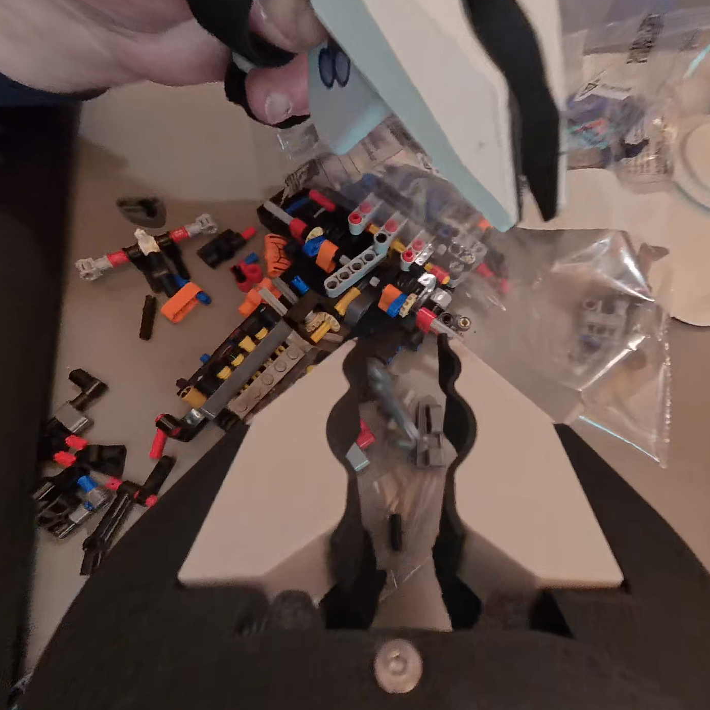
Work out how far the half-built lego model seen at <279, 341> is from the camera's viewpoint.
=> It's 19.9 cm away.
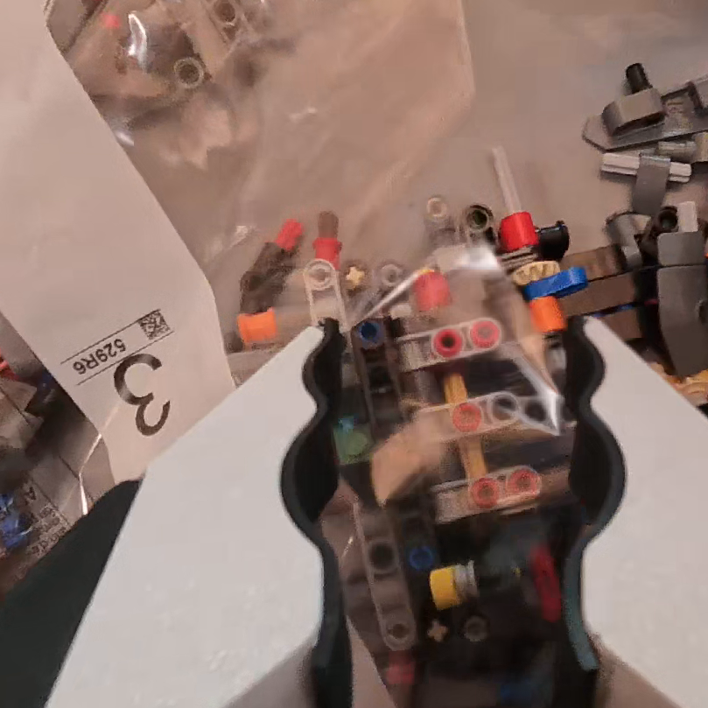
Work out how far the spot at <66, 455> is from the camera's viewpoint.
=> It's 17.6 cm away.
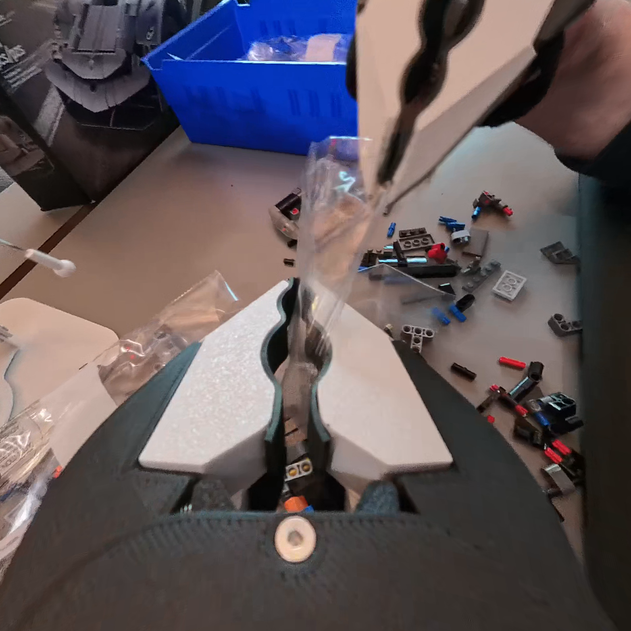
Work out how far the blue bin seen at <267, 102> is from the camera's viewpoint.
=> It's 35.2 cm away.
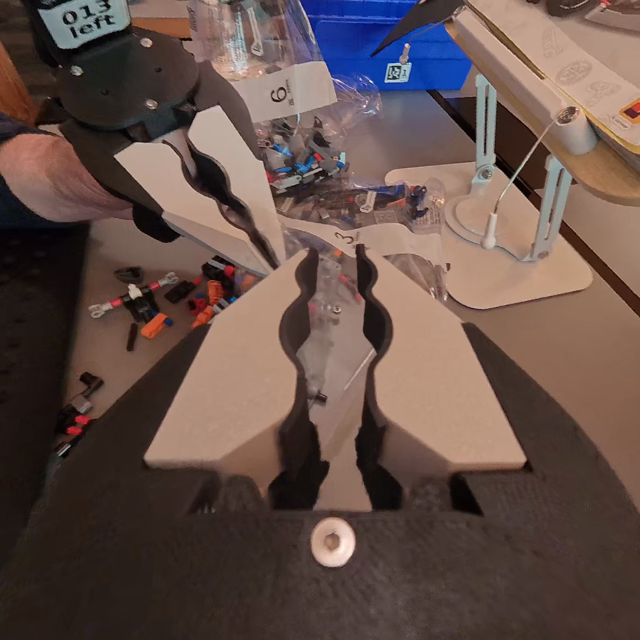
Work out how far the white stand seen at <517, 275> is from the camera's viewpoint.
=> It's 36.8 cm away.
